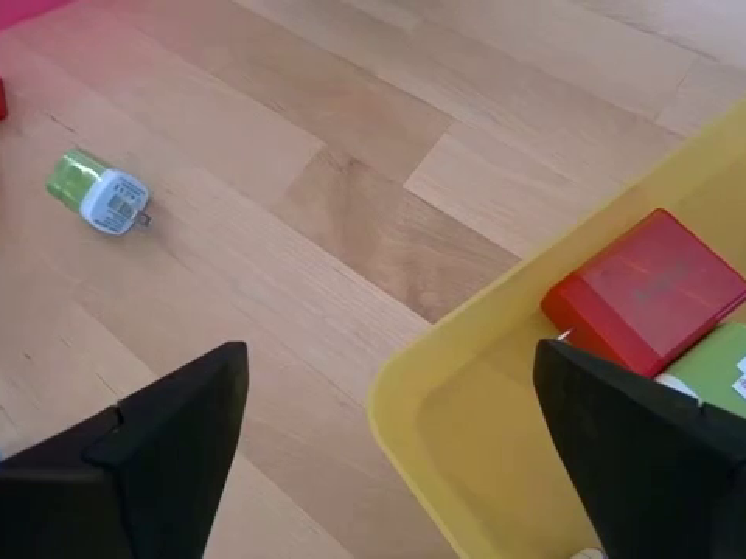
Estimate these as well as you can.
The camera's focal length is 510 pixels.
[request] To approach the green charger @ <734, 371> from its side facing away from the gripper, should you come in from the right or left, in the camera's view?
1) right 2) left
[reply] 1) right
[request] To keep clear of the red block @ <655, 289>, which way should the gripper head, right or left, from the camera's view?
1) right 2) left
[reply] 2) left
